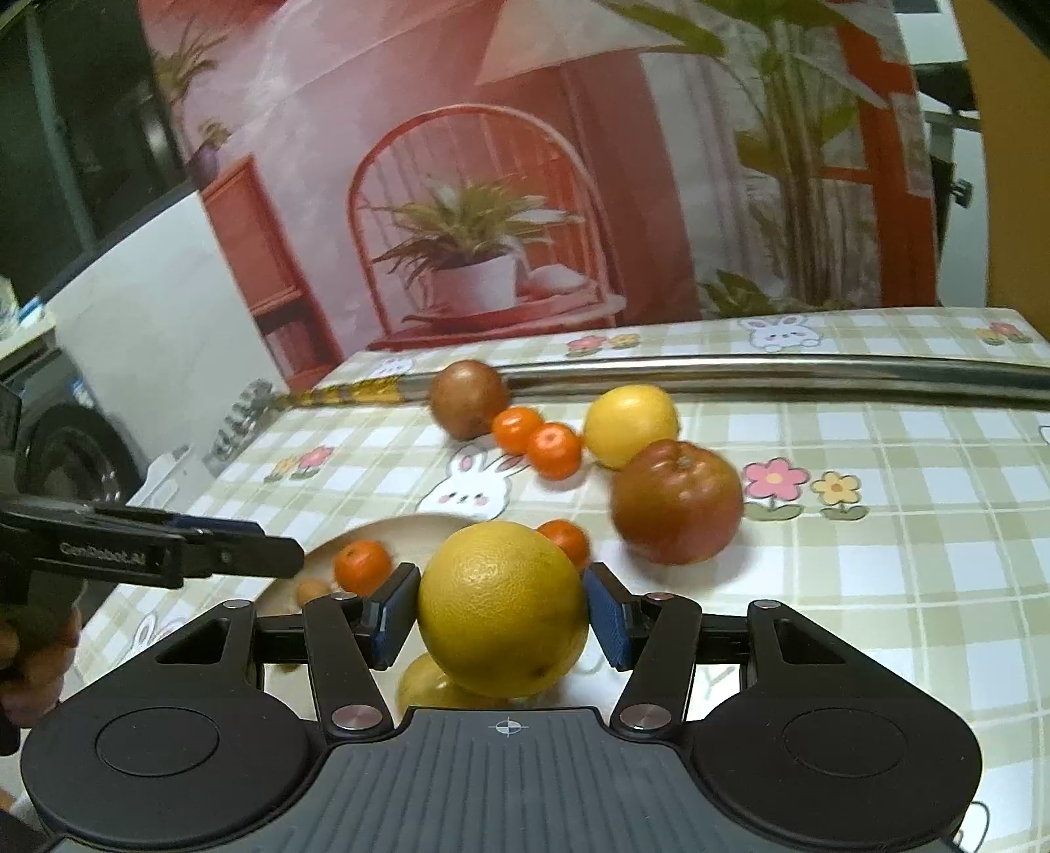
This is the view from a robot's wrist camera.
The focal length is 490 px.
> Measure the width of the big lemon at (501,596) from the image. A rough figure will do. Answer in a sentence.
The physical width of the big lemon at (501,596) comes out to 2 inches.
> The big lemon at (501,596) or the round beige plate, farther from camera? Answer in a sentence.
Of the pair the big lemon at (501,596) and the round beige plate, the one farther out is the round beige plate.
